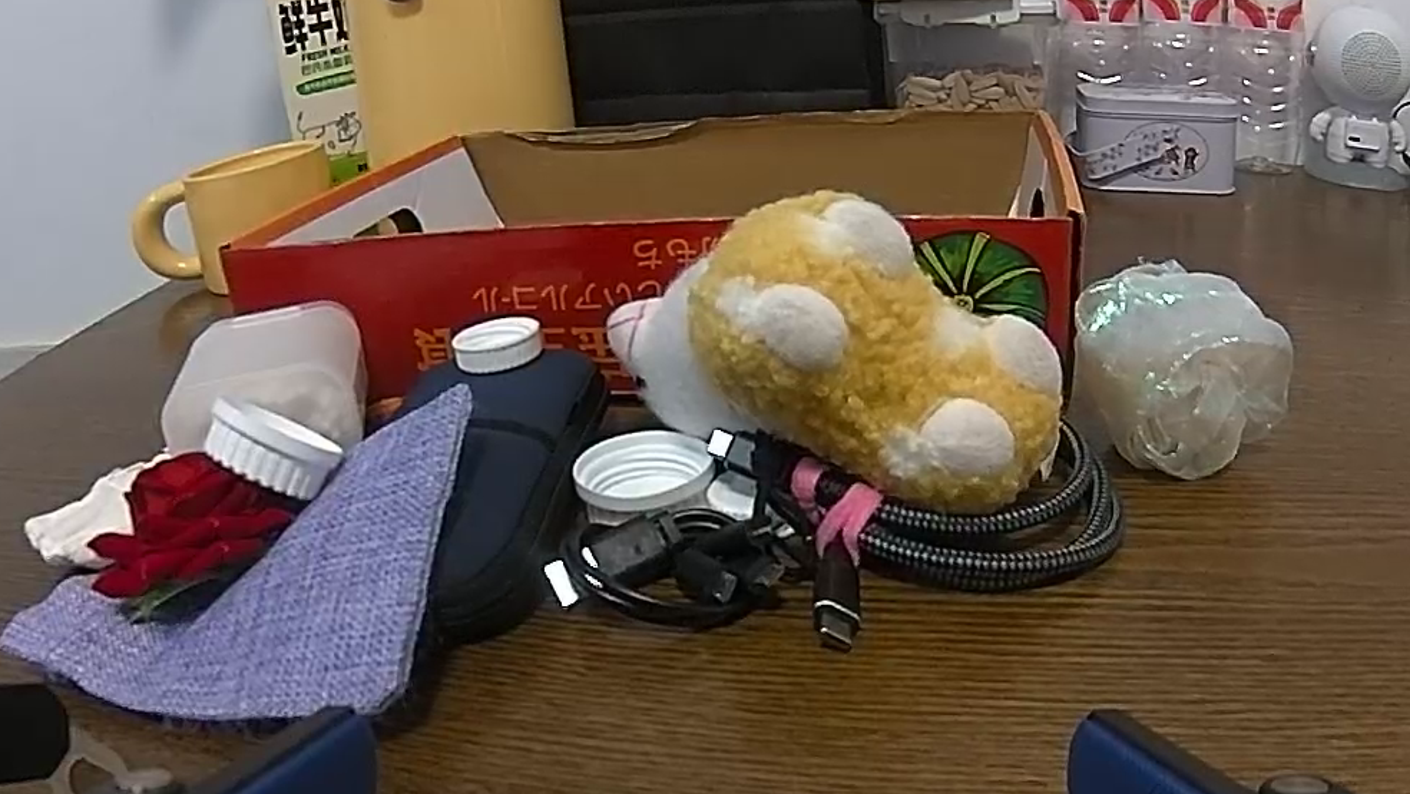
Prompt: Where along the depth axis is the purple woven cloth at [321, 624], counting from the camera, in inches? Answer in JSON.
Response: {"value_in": 9.3}

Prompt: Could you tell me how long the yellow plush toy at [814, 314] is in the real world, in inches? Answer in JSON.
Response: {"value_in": 3.8}

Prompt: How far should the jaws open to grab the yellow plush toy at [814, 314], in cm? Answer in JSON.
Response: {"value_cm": 5.1}

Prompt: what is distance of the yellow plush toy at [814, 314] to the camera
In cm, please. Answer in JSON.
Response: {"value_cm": 24.1}

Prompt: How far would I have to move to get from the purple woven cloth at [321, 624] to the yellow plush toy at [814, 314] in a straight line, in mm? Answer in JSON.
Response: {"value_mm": 136}

